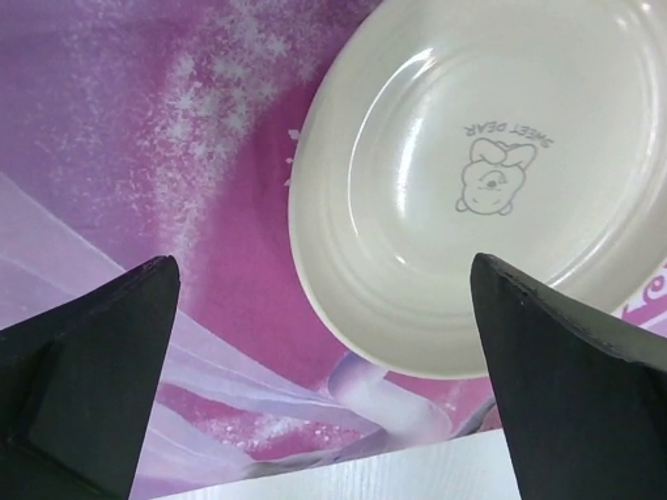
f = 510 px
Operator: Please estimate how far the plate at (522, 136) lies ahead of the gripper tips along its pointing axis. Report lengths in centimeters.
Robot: Roughly 8.5 cm ahead of the tips.
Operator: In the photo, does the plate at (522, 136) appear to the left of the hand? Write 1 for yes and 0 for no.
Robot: 0
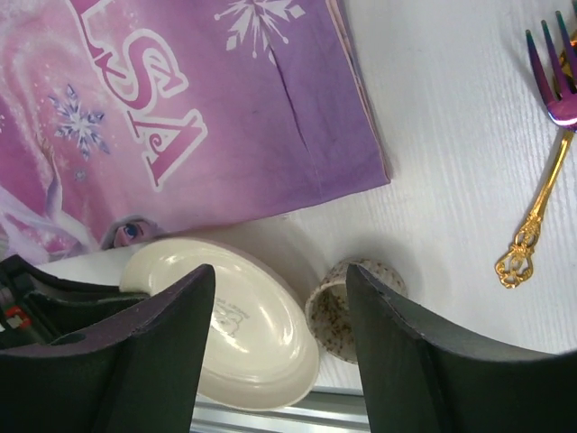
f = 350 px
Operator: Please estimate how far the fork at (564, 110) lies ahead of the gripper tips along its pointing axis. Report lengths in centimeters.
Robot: Roughly 7.5 cm ahead of the tips.
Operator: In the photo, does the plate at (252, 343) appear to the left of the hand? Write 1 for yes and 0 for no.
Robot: 1
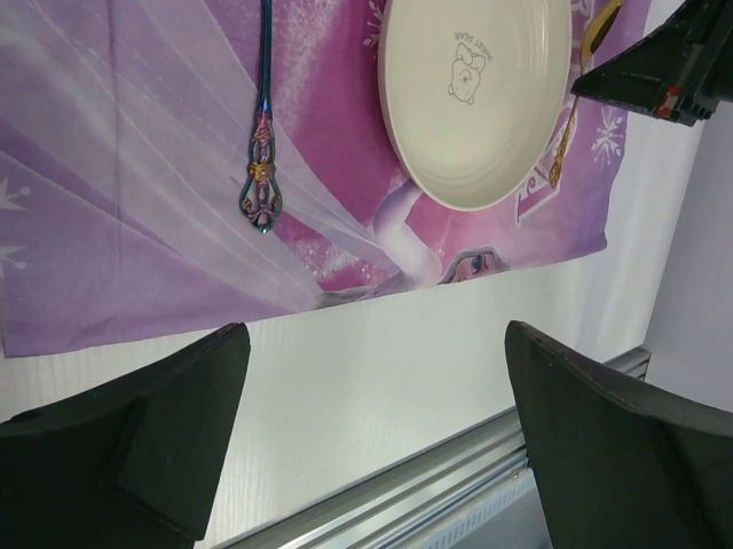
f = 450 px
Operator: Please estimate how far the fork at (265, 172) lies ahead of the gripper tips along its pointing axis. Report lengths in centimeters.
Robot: Roughly 12.2 cm ahead of the tips.
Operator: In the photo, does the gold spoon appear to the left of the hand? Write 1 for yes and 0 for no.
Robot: 0
